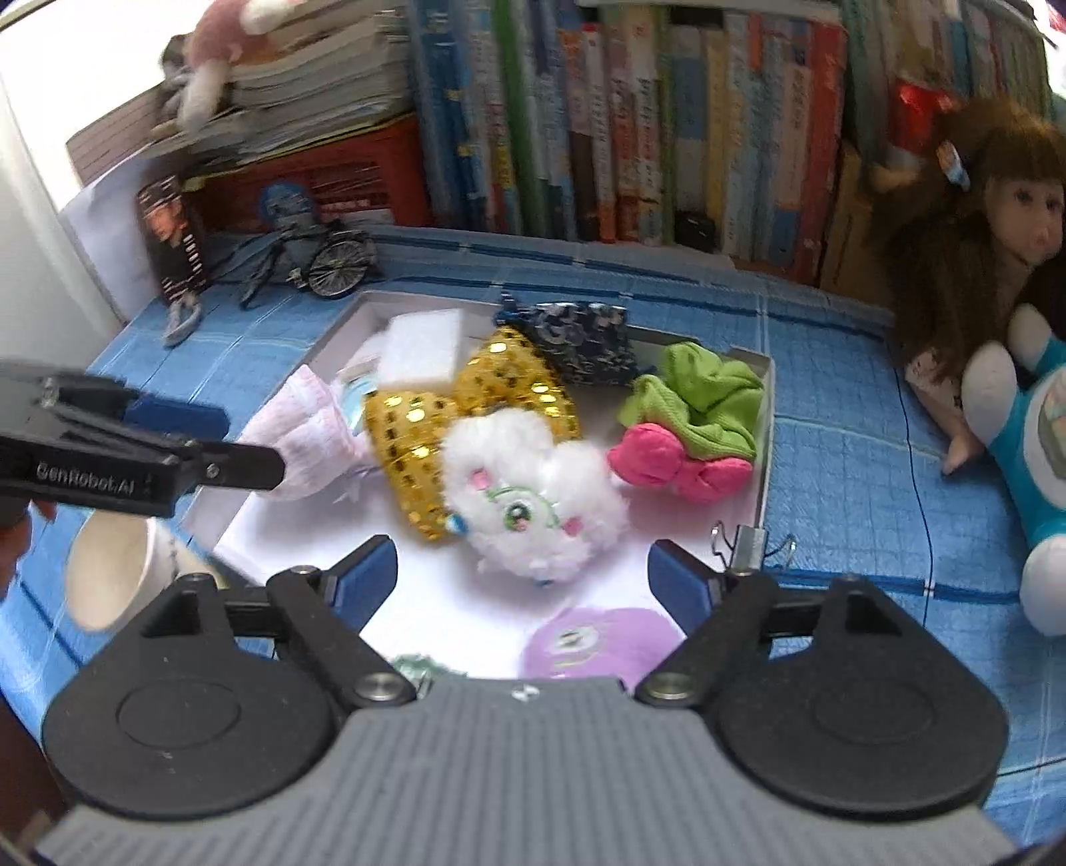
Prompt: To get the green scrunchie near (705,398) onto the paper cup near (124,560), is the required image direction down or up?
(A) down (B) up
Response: (A) down

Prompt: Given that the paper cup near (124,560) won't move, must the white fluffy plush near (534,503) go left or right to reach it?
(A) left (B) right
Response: (A) left

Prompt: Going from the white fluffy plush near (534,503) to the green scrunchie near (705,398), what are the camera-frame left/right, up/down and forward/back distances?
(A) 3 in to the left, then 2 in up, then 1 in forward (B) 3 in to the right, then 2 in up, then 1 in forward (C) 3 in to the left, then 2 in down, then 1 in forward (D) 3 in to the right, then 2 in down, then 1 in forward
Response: (B) 3 in to the right, then 2 in up, then 1 in forward

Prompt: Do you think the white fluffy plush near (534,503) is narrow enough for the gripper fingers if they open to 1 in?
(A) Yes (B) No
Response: (B) No

